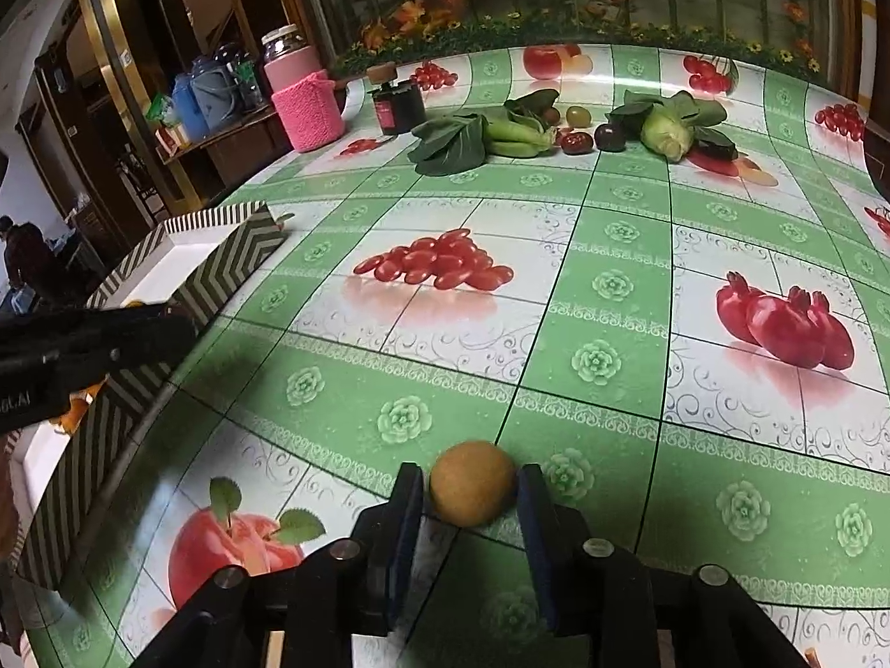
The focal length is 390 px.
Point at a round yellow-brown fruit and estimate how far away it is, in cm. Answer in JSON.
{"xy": [472, 477], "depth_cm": 11.5}
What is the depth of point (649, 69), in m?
0.328
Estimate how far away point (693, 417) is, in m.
0.133
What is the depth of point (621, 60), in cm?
33.7
